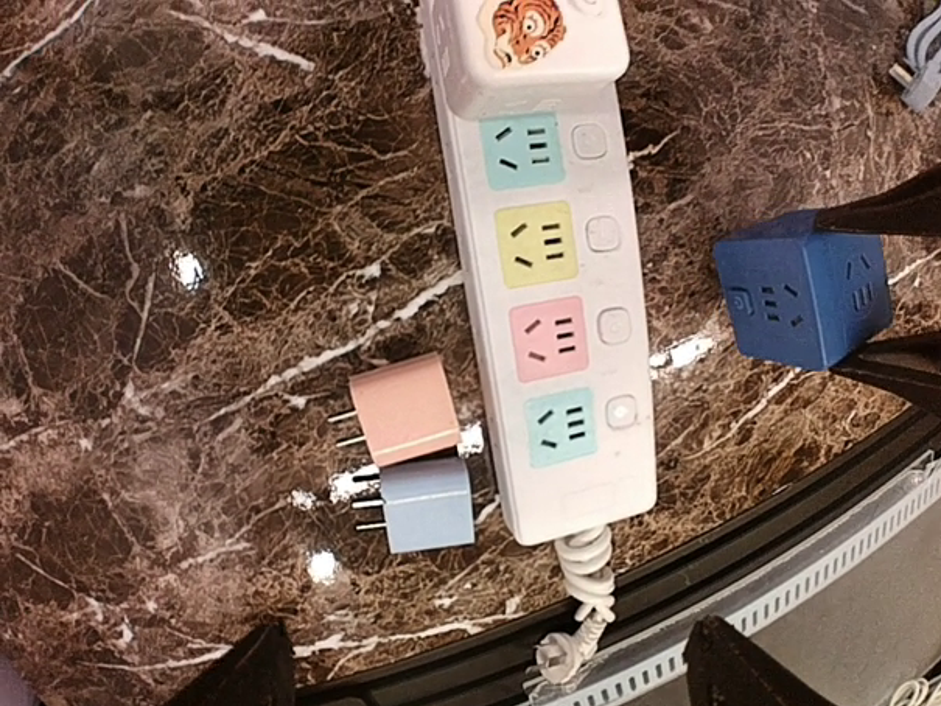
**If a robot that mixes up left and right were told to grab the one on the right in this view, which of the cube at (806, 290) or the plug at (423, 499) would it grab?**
The plug.

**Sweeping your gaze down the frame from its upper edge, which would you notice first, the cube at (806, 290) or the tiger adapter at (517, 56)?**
The tiger adapter.

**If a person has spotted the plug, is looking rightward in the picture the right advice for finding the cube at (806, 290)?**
Yes.

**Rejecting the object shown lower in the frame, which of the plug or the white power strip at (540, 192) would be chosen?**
The white power strip.

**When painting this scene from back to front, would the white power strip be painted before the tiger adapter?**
Yes.

